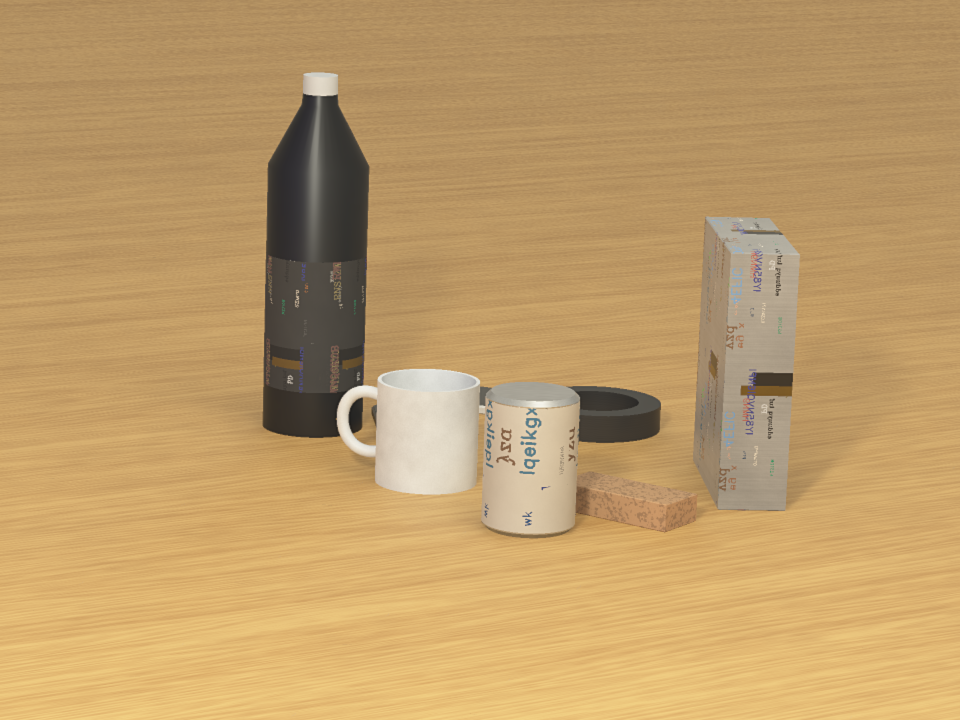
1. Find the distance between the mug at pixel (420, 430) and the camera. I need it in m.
About 2.67 m
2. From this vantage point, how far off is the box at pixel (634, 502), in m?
About 2.61 m
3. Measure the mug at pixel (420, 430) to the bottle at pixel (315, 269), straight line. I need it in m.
About 0.22 m
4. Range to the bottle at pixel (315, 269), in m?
About 2.82 m
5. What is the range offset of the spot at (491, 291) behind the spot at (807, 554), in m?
About 0.96 m
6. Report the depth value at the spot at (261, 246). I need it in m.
About 3.71 m
